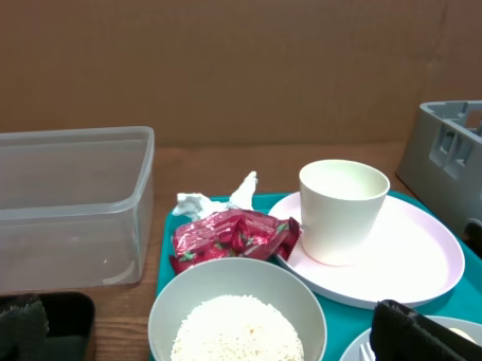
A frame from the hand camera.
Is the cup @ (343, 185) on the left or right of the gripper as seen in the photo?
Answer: That's right.
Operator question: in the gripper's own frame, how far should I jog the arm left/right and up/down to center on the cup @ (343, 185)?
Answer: Shift 5 inches right and 3 inches down.
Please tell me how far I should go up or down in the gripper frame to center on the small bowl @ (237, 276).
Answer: It's 5 inches down.
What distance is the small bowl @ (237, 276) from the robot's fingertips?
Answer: Roughly 8 inches.
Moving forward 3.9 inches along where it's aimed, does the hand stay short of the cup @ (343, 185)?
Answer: Yes.
